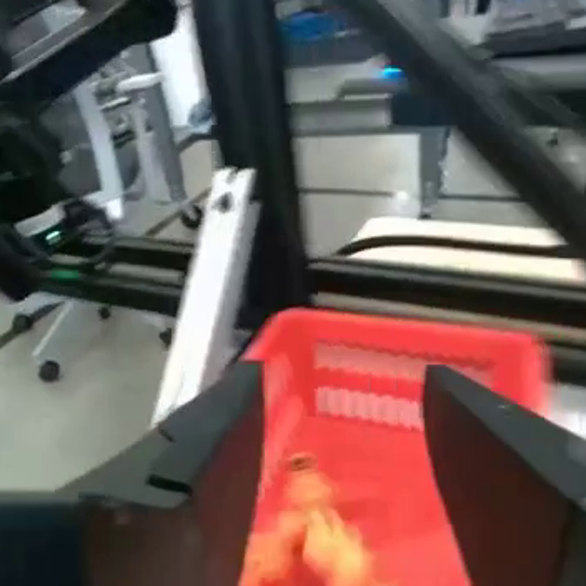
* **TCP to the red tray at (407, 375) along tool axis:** 0.106 meters
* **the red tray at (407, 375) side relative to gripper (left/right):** right
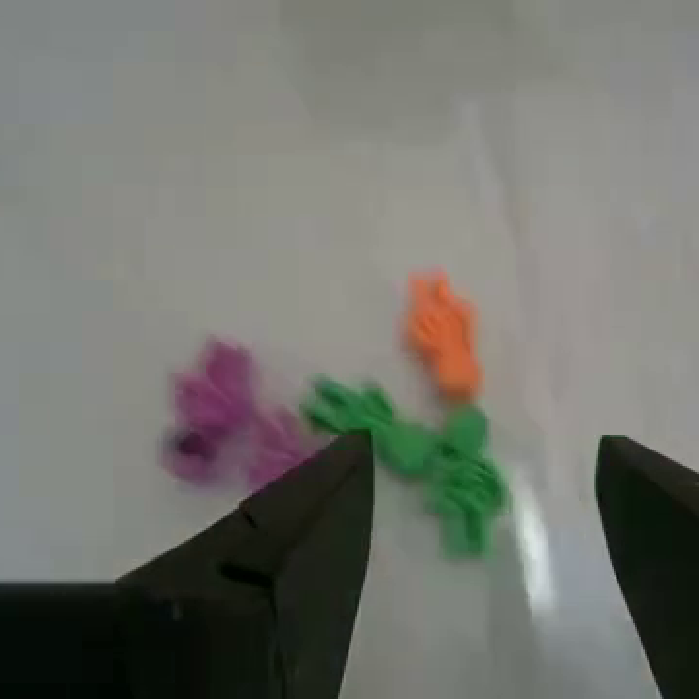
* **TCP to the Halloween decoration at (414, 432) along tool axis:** 0.046 meters
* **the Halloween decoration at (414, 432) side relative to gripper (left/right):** left
